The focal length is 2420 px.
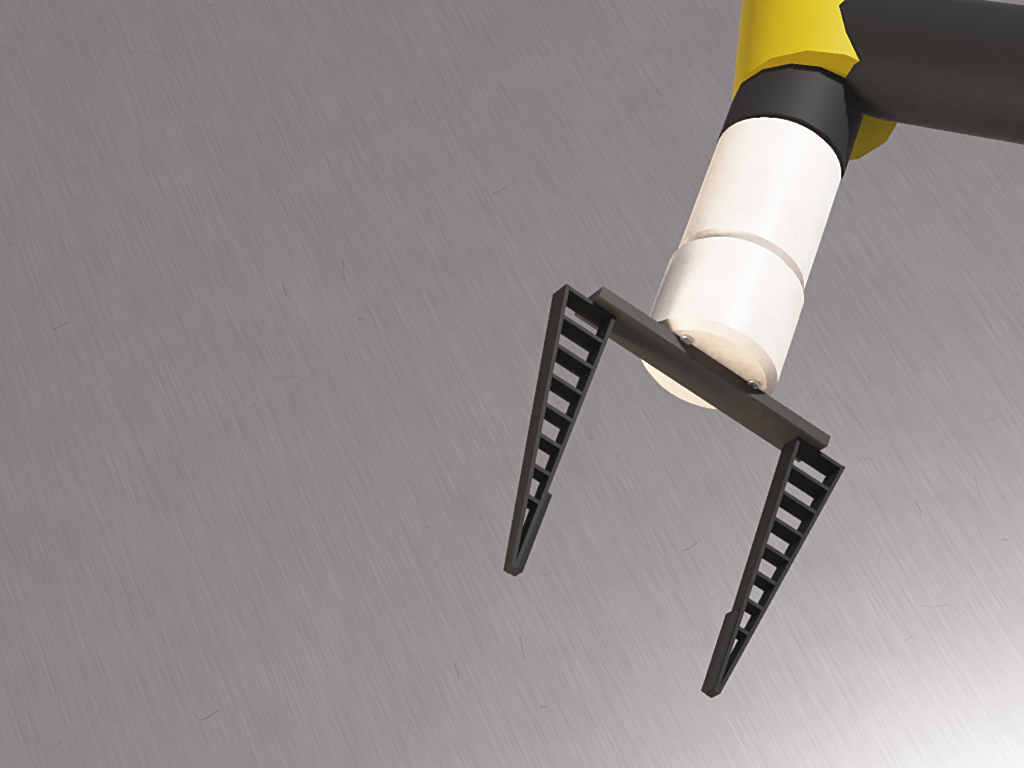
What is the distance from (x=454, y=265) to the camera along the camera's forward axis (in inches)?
78.73

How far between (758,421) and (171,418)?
994mm

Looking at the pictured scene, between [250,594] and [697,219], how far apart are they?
0.885 meters

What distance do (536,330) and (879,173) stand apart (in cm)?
33.9

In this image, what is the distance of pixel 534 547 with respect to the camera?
1840mm

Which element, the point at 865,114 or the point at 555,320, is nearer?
the point at 555,320

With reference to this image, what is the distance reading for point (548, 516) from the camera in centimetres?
185.6

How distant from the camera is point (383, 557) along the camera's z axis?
183.3 cm

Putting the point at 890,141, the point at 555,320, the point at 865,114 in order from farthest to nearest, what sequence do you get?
the point at 890,141, the point at 865,114, the point at 555,320

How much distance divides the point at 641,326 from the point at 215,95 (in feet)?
3.980

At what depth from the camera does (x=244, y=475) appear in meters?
1.875

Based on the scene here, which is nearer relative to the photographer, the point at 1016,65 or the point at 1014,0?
the point at 1016,65

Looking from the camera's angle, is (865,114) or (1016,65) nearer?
(1016,65)

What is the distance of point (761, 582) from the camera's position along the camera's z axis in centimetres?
95.1

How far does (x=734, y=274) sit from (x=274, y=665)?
2.908 feet

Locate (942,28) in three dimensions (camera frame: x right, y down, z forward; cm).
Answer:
(17.8, -14.7, 100.3)

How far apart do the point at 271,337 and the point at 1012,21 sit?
105.3 centimetres

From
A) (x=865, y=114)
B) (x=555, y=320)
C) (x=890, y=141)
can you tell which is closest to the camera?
(x=555, y=320)

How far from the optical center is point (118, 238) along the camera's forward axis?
2012 mm

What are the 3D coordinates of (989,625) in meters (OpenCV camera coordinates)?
(0.356, 0.180, 1.805)

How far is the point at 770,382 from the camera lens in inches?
38.24

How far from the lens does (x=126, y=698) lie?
5.774ft

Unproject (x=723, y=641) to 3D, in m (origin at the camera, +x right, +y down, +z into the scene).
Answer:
(0.081, 0.099, 0.928)
